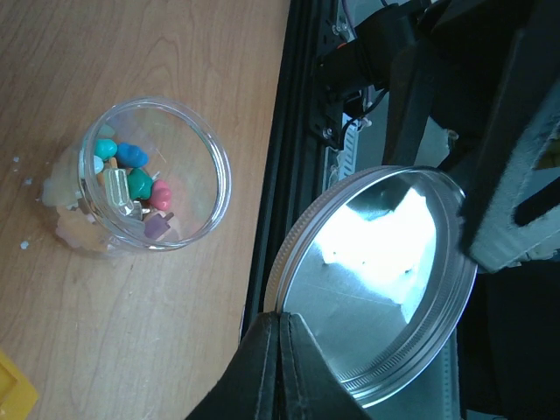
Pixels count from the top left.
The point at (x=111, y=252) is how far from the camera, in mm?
233 mm
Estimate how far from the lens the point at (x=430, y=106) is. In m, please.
0.147 m
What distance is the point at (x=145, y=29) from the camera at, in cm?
29.8 cm
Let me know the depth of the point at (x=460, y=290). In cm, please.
13.2 cm
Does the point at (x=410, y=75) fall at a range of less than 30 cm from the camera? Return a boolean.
true
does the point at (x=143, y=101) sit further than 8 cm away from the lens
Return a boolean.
true
